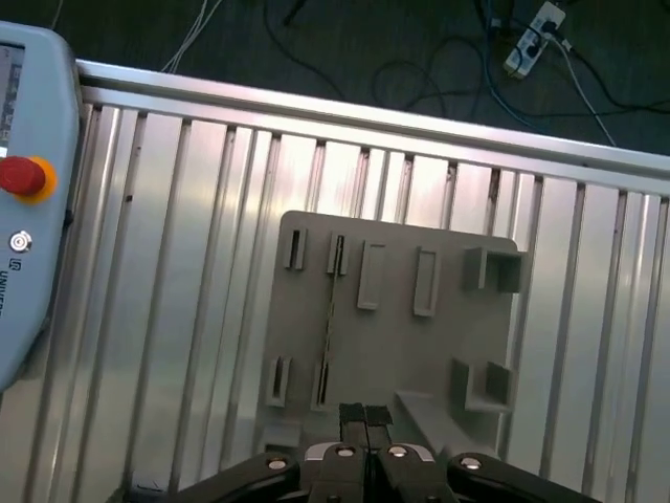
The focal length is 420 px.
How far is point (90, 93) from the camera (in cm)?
35.9
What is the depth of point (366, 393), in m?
0.352
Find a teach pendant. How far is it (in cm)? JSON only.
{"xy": [31, 210], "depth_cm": 32.2}
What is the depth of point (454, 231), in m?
0.361
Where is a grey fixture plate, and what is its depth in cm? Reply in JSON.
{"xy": [403, 346], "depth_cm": 35.4}
